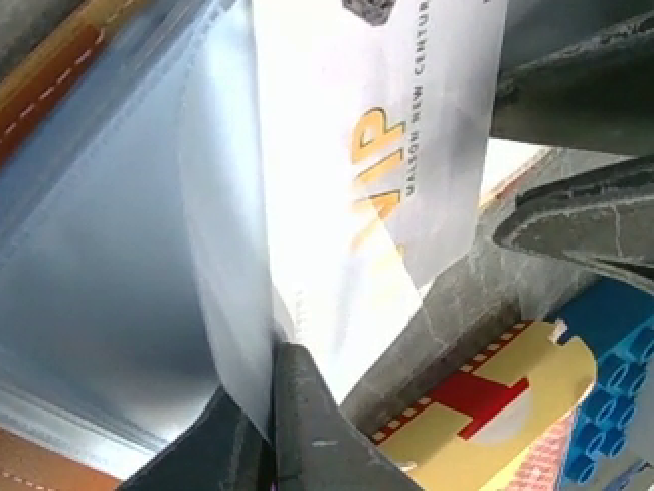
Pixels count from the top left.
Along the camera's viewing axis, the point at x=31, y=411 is 125 mm out.
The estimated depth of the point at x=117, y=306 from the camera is 125 mm.
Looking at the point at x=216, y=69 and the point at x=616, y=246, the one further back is the point at x=616, y=246.
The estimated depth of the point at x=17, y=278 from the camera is 111 mm.
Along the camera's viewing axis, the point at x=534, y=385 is 218 mm out.
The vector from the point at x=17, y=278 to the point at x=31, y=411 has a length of 25 mm.
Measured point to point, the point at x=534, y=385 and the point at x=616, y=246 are 74 mm apart.
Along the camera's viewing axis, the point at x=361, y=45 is 126 mm out.
